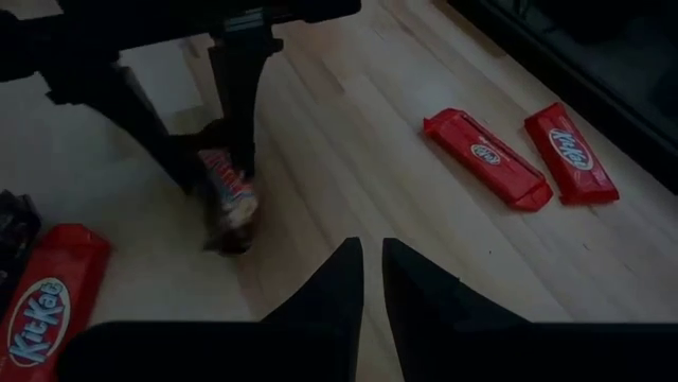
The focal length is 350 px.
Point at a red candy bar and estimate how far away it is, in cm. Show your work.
Position in the image: (512, 178)
Opposite edges: (435, 117), (544, 204)
Size in pixels = √((544 - 435)² + (204 - 117)²) = 139 px
True size ≈ 8.9 cm
Distance = focal length · true size / size in pixels = 350 · 8.9 / 139 = 22.4 cm
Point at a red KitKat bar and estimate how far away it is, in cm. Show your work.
Position in the image: (46, 317)
Opposite edges: (16, 292), (86, 323)
Size in pixels = √((86 - 16)² + (323 - 292)²) = 77 px
True size ≈ 3.3 cm
Distance = focal length · true size / size in pixels = 350 · 3.3 / 77 = 15.0 cm
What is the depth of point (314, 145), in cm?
22.5
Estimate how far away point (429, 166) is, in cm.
22.5
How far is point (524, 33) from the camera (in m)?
0.290
